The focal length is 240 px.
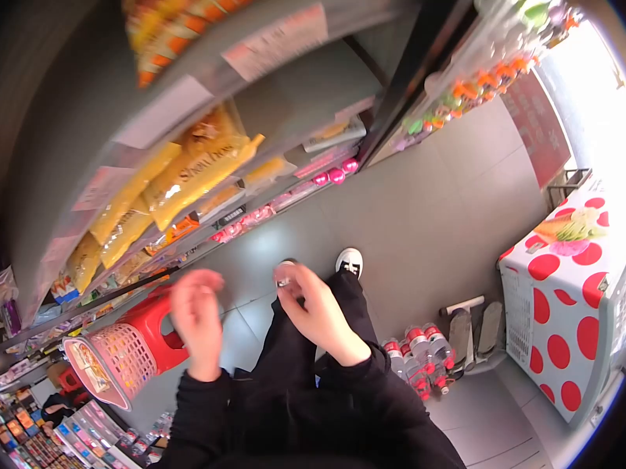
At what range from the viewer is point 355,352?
10.57 inches

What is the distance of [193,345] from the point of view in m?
0.24

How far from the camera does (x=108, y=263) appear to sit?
28.3 cm

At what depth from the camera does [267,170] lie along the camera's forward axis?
421 millimetres

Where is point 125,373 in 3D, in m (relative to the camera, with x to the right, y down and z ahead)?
(-0.626, 0.493, 0.531)

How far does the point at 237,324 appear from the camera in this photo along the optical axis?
120.9 centimetres

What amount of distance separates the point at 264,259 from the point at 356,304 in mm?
661

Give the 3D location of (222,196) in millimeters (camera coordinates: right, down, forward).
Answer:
(-177, -74, 444)

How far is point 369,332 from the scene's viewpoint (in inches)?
24.91

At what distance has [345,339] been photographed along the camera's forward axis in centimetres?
27.1

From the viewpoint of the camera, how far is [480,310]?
102.7 centimetres

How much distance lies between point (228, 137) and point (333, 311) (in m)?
0.23

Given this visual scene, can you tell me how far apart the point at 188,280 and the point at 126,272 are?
0.39 m

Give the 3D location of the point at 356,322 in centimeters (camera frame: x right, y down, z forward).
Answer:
(12.6, 24.5, 63.5)

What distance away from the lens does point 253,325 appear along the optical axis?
120.1 centimetres

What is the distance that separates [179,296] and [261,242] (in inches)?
39.70
